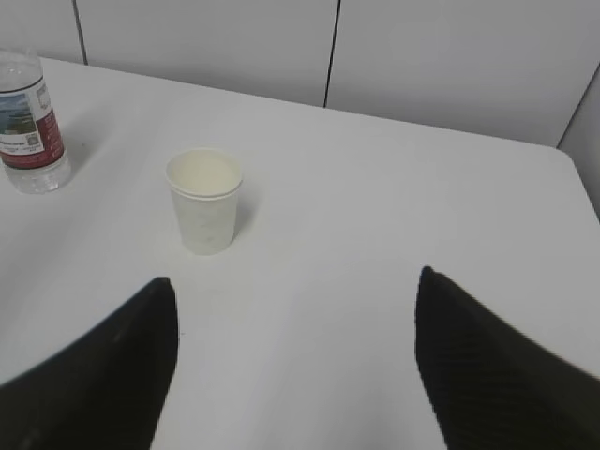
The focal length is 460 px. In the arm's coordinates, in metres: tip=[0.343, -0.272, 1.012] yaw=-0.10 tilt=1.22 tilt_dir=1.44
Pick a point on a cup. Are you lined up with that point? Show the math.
Cup: at (204, 201)
Where the gripper would land if lowered straight down: below the image
Error right in the image ~ -0.061 m
Error up in the image ~ 0.232 m
Image right, in the arm's axes = (cos(yaw), sin(yaw)) = (cos(-0.10), sin(-0.10)) = (0.995, -0.100)
Image up, in the arm's axes = (-sin(yaw), cos(yaw)) = (0.100, 0.995)
Move = error right * image right + error up * image up = -0.061 * (0.995, -0.100) + 0.232 * (0.100, 0.995) = (-0.037, 0.237) m
Goal = tip + move = (0.343, -0.272) + (-0.037, 0.237) = (0.306, -0.035) m
Length of the move = sqrt((-0.037)**2 + 0.237**2) = 0.240 m
Lined up (within 0.02 m)? 0.240 >= 0.02, so no
